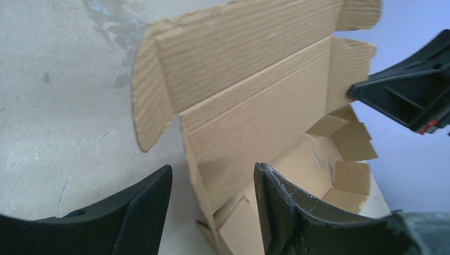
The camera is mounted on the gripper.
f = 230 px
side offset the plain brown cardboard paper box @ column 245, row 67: 1.9 centimeters right
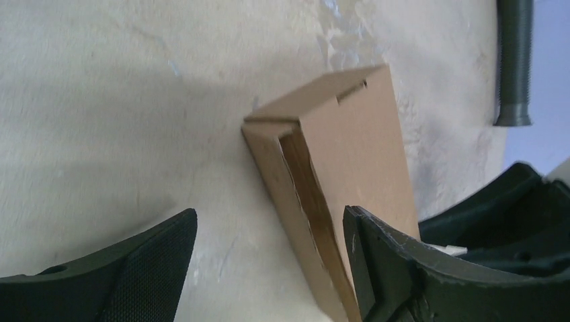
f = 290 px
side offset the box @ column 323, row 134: 2.6 centimeters right
